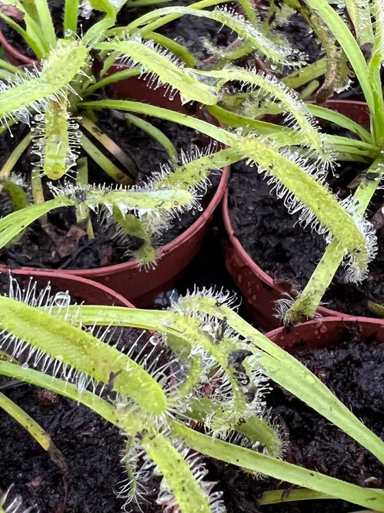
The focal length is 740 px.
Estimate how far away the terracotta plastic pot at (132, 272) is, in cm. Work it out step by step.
Endpoints: (58, 271), (229, 167)
Real span ≈ 7.1 cm
Apparent span = sqrt((229 - 58)^2 + (271 - 167)^2) = 200 px
Distance from the camera = focal length * real span / apparent span = 740 * 7.1 / 200 = 26.3 cm
